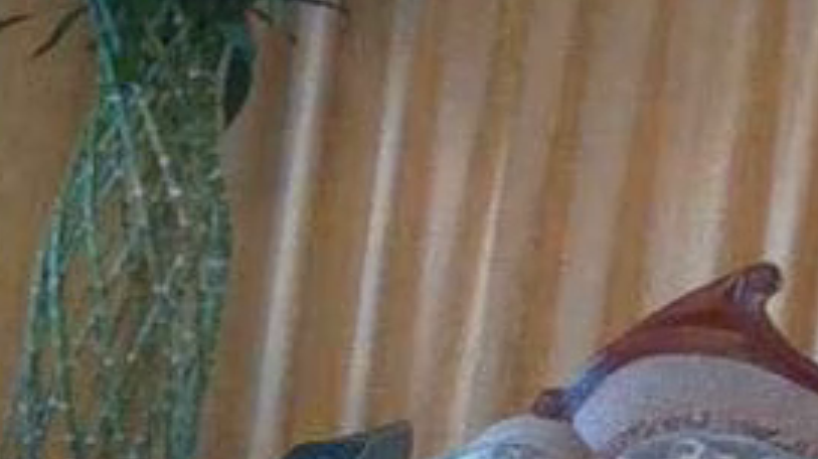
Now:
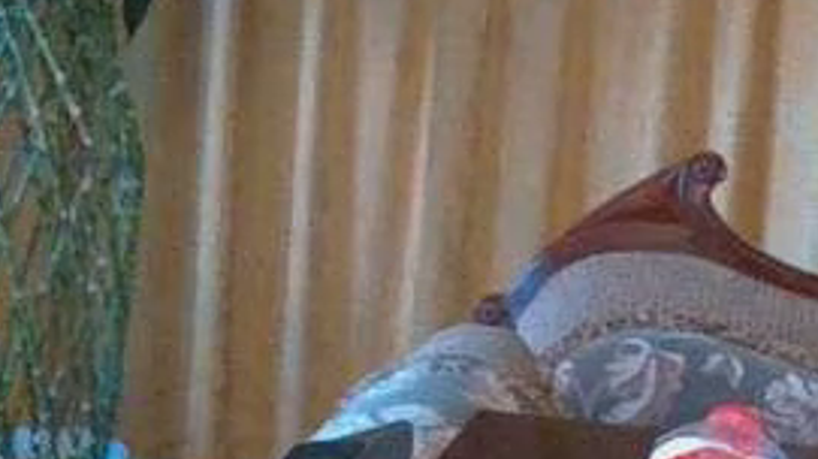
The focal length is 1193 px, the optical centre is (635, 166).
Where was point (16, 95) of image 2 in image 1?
[122, 175]
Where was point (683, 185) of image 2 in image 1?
[740, 293]
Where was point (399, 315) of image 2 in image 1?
[458, 403]
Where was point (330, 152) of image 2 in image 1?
[401, 243]
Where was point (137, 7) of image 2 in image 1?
[236, 99]
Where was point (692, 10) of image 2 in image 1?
[755, 125]
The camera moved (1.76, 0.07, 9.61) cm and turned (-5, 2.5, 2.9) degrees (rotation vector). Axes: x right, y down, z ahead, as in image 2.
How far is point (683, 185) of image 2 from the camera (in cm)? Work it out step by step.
In image 1: (740, 293)
Lens distortion: small
With the camera's turn undone = (740, 293) rotated by (5, -2.5, -2.9) degrees = (691, 184)
Shift in x = 691 - 683 = 8 px, too small to triangulate
Depth: about 187.7 cm
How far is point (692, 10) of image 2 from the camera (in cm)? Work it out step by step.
In image 1: (755, 125)
Lens distortion: small
With the camera's turn undone = (755, 125) rotated by (5, -2.5, -2.9) degrees = (698, 16)
Shift in x = 698 - 692 = 6 px, too small to triangulate
Depth: about 239.8 cm
